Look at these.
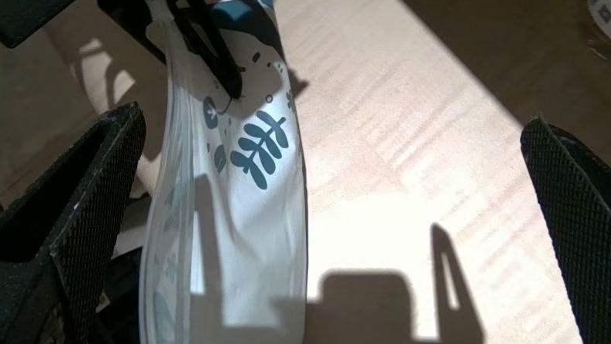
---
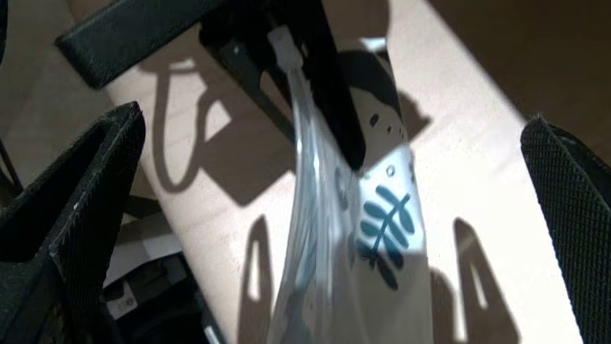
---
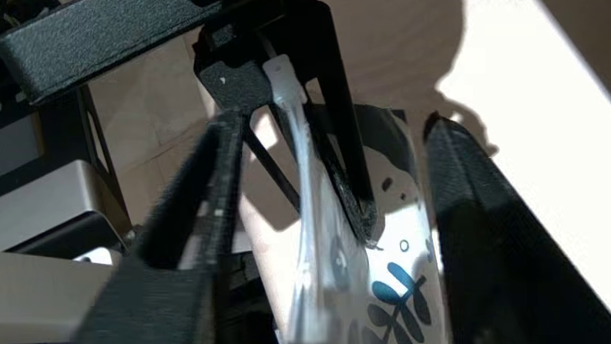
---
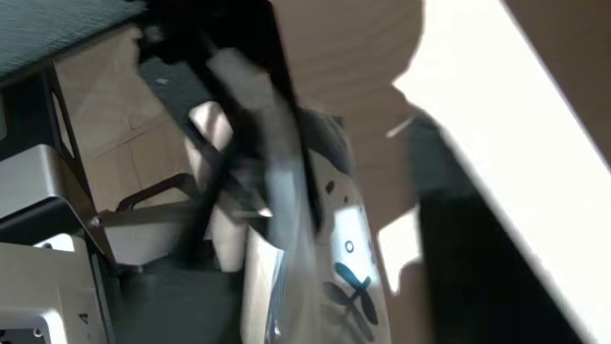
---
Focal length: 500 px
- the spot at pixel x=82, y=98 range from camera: 134.6 cm
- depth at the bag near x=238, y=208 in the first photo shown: 23.5 cm
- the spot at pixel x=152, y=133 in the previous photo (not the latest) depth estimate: 132.2 cm
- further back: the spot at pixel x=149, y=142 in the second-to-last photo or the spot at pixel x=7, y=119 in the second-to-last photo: The spot at pixel x=149, y=142 in the second-to-last photo
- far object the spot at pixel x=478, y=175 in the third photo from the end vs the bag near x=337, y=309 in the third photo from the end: The spot at pixel x=478, y=175 in the third photo from the end
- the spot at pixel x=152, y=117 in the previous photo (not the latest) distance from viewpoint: 134.0 cm
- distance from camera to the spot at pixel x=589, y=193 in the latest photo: 24.3 cm
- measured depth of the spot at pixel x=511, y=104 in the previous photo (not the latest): 26.3 cm
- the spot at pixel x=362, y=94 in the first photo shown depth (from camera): 31.5 cm
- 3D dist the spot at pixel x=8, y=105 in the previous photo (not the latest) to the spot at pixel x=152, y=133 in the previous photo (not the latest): 82.5 cm
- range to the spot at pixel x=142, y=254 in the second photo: 85.6 cm
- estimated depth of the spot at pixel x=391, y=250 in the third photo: 17.8 cm
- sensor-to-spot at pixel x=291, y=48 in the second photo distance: 16.0 cm
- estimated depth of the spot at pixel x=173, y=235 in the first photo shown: 20.0 cm
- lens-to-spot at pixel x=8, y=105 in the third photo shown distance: 50.5 cm
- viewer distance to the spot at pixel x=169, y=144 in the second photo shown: 31.4 cm
